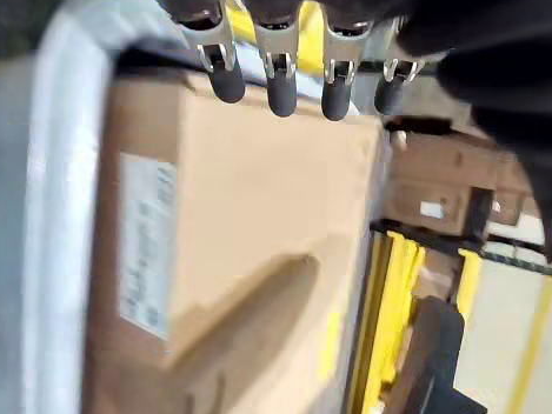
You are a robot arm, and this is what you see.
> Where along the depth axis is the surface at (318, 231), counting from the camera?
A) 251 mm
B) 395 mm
B
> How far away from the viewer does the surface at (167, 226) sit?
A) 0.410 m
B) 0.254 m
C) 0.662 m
B
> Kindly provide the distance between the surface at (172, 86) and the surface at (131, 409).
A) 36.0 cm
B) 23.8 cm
B
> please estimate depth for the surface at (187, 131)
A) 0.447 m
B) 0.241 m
B
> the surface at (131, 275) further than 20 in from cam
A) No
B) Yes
A
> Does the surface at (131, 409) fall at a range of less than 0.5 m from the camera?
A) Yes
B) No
A
